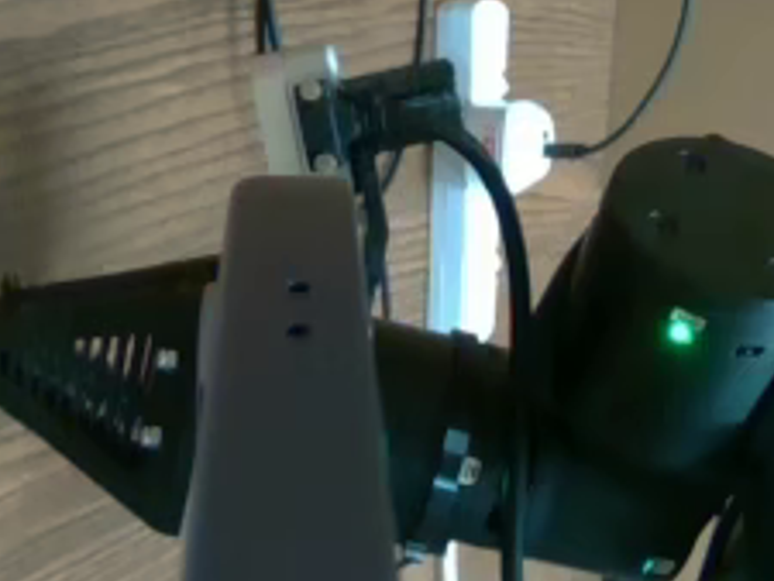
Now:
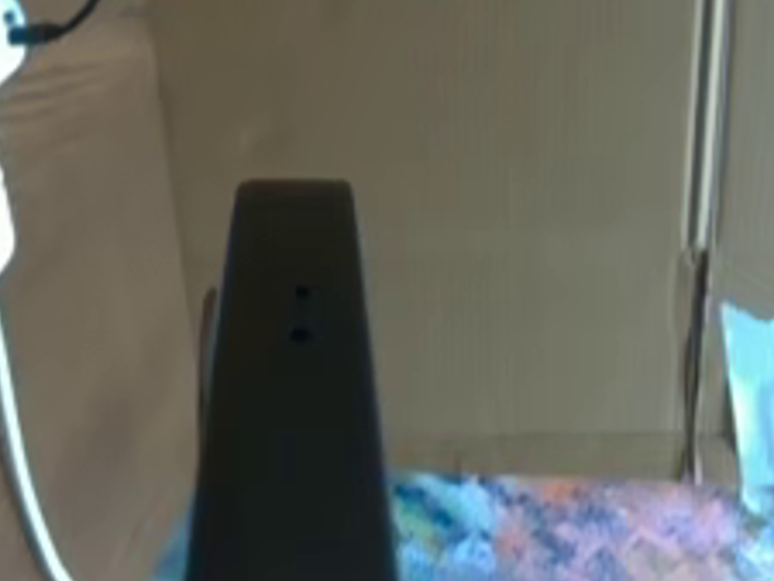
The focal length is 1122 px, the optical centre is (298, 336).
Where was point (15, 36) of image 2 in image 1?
[548, 150]
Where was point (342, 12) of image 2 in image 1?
out of view
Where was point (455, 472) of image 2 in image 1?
out of view
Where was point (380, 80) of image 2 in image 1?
out of view
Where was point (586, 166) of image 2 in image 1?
out of view
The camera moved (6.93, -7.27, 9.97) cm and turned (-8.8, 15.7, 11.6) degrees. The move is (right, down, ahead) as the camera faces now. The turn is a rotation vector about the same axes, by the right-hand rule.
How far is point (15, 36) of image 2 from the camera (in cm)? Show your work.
In image 1: (548, 150)
Lens distortion: small
With the camera's turn undone = (548, 150) rotated by (8.8, -15.7, -11.6) degrees = (181, -45)
Disparity in x = 181 − 15 = 166 px
Pixels from centre = 181 − 298 = -117 px
Depth = (focal length × move right − pixels from centre × move ahead) / disparity = (1122 × 6.93 − (-117) × 9.97) / 166 = (7775.46 − (-1166.49)) / 166 = 8941.95 / 166 = 53.9 cm
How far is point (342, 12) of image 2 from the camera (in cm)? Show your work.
In image 1: out of view, so can't triangulate
Estimated depth ≈ 88.7 cm
